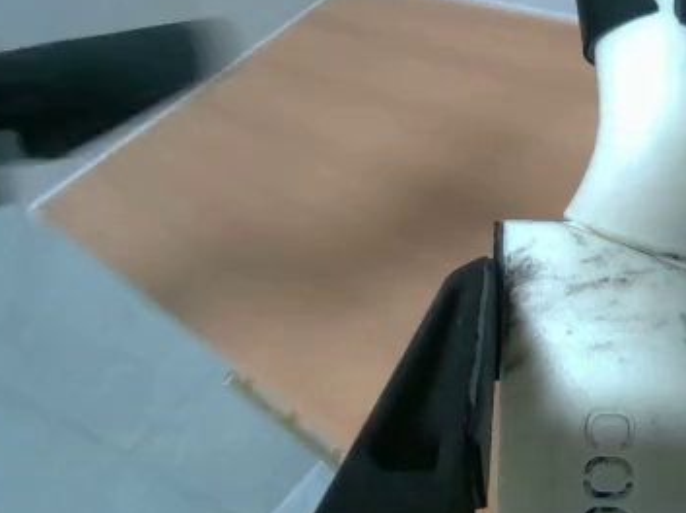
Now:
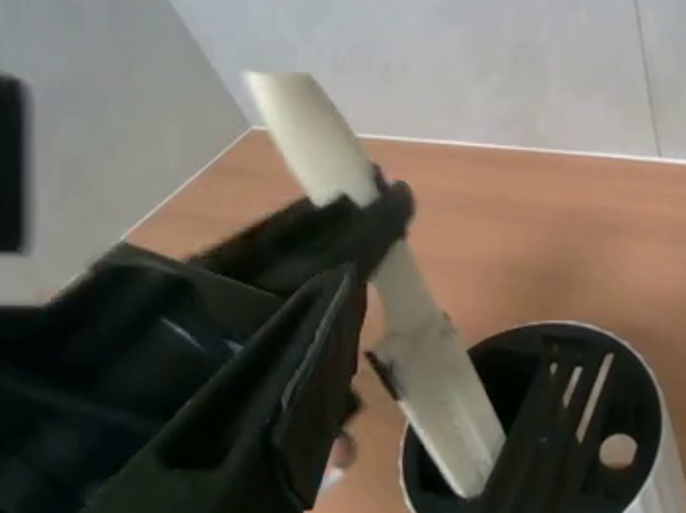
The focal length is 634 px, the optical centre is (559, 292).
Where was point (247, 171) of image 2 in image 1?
[355, 26]
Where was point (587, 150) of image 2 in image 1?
out of view
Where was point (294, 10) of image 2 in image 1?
out of view
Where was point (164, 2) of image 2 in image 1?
out of view
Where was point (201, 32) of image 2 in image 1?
out of view
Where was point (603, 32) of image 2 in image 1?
out of view
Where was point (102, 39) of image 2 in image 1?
out of view
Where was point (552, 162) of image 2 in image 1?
out of view
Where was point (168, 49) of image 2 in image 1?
out of view
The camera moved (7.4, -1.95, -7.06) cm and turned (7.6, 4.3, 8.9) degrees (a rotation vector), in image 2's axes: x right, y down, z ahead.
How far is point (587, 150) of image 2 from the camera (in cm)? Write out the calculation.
Match in image 1: out of view, so can't triangulate
Depth ≈ 85.6 cm
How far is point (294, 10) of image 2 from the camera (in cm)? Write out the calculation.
Match in image 1: out of view, so can't triangulate
Depth ≈ 90.7 cm
